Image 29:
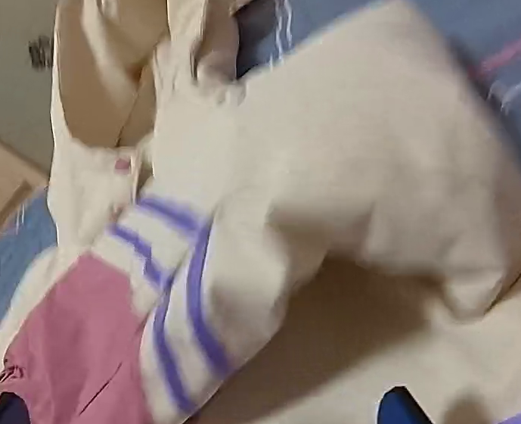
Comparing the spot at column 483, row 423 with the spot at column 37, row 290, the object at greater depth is the spot at column 37, row 290.
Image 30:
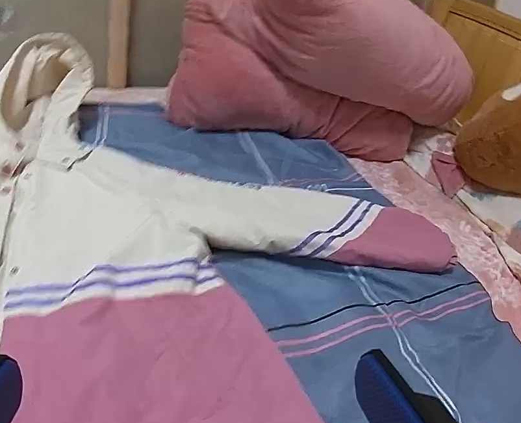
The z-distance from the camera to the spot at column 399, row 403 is 8.7 cm.
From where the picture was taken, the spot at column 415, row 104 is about 85.8 cm away.
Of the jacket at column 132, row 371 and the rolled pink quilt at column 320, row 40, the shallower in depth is the jacket.
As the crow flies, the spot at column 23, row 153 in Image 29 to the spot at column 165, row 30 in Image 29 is 67.4 cm.
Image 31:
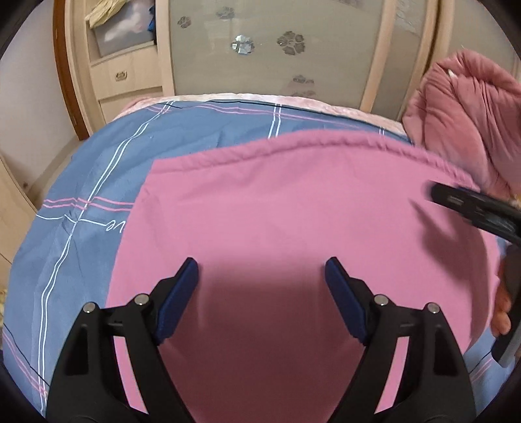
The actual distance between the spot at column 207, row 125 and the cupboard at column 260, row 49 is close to 40.4 cm.
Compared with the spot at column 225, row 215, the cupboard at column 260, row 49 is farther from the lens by 35.3 cm.
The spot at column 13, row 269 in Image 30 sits 39.9 cm from the camera.
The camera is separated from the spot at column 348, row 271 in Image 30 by 53.7 cm.
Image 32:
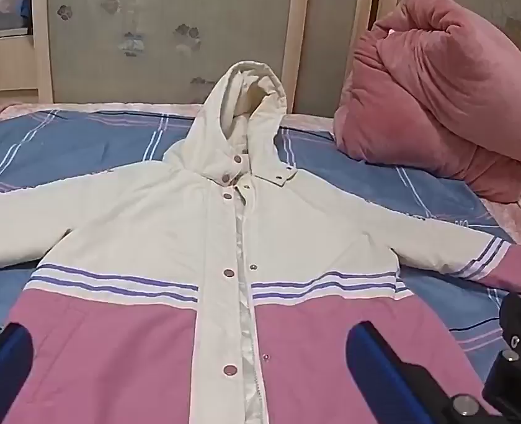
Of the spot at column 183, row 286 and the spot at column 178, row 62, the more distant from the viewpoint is the spot at column 178, row 62.
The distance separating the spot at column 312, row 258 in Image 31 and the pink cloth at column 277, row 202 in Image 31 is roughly 6.1 cm.
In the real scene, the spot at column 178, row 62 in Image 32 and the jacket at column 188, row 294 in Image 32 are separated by 84.7 cm, point to point.
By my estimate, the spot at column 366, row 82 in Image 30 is 77.3 cm from the camera.
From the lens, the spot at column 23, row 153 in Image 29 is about 99.0 cm away.
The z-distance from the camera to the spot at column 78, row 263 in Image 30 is 42.3 cm.
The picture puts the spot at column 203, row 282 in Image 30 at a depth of 45.3 cm.
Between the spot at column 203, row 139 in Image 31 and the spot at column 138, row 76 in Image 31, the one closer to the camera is the spot at column 203, row 139 in Image 31.
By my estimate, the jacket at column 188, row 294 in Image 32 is 46.6 cm from the camera.
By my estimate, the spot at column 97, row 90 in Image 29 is 44.5 cm from the camera.
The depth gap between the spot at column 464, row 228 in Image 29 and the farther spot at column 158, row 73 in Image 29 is 33.0 cm.
